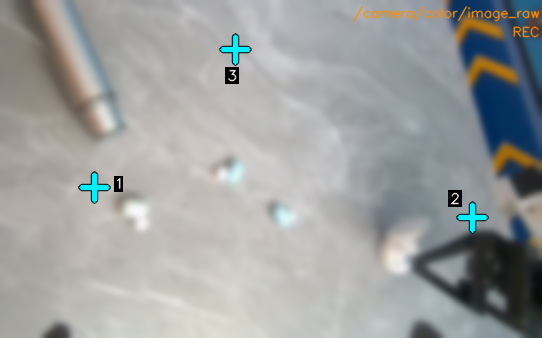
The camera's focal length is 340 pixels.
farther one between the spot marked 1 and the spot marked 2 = spot marked 2
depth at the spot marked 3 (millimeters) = 362
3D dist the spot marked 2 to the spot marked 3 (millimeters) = 450
